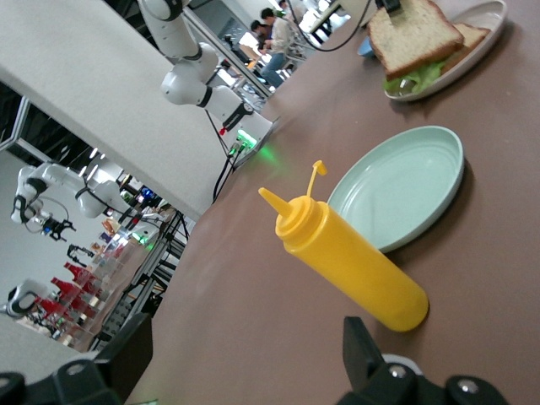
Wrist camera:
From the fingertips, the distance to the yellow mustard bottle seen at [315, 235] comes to 0.088 m.
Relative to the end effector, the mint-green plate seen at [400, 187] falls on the right.
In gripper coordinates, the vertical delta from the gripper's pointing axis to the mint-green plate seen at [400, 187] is 0.051 m up.
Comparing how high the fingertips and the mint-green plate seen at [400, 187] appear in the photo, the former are lower.
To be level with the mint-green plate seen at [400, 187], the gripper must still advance 0.251 m.
